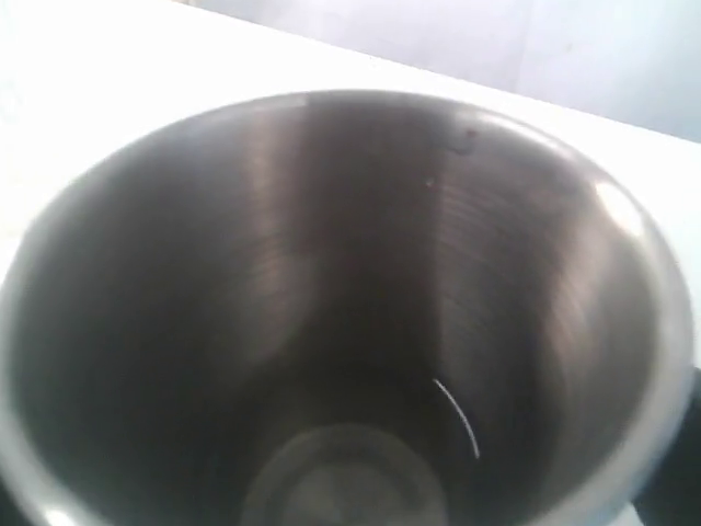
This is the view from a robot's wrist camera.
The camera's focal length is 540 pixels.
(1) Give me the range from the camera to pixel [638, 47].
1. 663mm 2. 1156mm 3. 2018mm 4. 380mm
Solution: 4. 380mm
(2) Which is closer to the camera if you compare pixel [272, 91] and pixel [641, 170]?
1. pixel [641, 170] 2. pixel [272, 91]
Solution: 1. pixel [641, 170]
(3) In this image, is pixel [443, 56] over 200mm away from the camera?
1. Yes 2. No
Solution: 1. Yes
